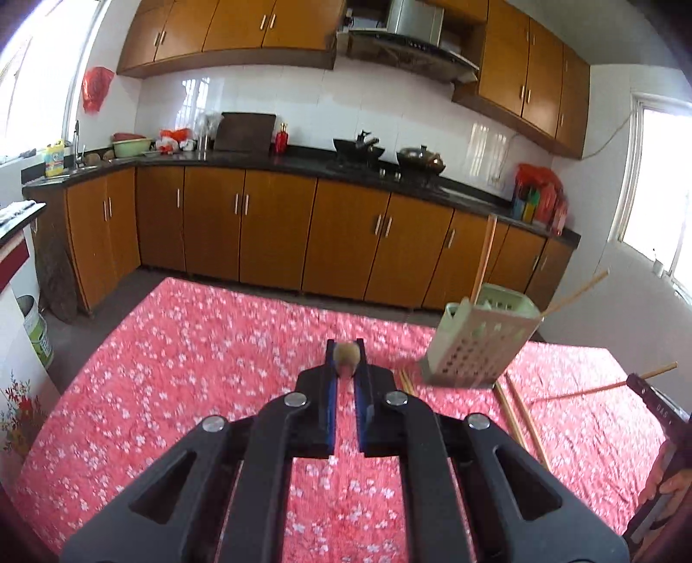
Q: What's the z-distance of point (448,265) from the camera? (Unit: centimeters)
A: Approximately 154.7 centimetres.
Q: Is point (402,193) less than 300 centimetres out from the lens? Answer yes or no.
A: Yes
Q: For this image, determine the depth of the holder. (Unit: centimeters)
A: The camera is 31.2 centimetres from the holder.
